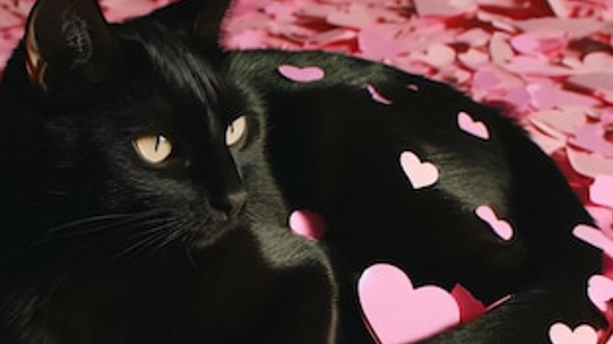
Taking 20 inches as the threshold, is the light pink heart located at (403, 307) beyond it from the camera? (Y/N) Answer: Y
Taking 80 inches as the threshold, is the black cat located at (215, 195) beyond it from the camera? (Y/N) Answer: N
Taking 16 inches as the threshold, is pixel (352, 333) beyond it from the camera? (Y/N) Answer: Y
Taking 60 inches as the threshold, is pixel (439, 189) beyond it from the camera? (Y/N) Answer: N
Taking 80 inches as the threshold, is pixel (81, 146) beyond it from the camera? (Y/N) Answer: N
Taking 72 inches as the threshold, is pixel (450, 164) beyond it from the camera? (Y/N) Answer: N
